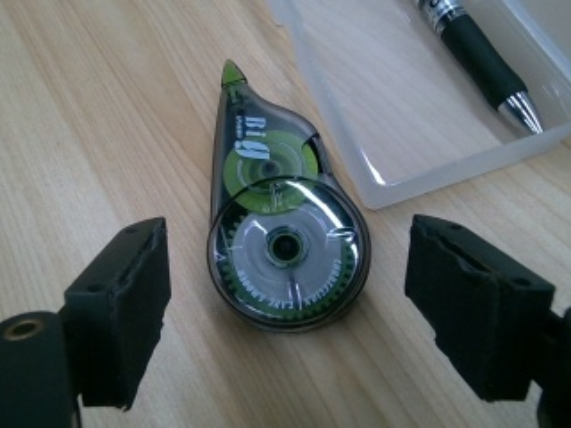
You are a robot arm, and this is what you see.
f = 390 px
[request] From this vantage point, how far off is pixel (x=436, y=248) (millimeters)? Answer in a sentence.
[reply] The distance from the camera to pixel (x=436, y=248) is 85 mm.
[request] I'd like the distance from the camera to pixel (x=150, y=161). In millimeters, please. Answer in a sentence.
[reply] Seen from the camera, pixel (x=150, y=161) lies at a depth of 145 mm.
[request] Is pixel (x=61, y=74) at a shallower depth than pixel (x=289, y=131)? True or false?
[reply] false
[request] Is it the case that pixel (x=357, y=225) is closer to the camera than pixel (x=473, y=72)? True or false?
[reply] true
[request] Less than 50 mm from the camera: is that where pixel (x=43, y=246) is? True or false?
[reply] false
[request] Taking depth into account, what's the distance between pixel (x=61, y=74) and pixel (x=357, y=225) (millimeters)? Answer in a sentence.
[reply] The direct distance between pixel (x=61, y=74) and pixel (x=357, y=225) works out to 143 mm.
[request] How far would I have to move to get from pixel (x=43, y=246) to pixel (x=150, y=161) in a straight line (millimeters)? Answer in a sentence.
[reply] Pixel (x=43, y=246) and pixel (x=150, y=161) are 49 mm apart.
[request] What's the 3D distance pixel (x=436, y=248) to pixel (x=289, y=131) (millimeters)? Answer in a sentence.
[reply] The distance from pixel (x=436, y=248) to pixel (x=289, y=131) is 67 mm.
